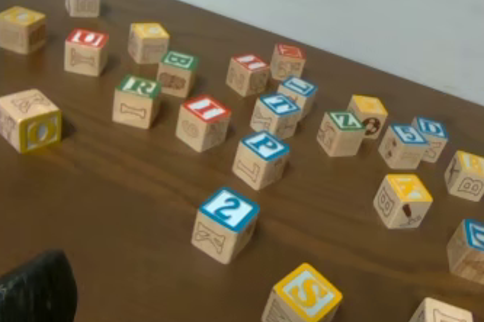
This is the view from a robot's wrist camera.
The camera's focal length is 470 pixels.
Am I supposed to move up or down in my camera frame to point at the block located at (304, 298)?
down
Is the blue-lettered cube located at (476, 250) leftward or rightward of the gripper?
right
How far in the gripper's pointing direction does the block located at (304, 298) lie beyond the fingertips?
about 11.7 cm
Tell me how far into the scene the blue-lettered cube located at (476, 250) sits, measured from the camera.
about 32.7 cm
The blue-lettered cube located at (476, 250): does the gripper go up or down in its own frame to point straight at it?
down
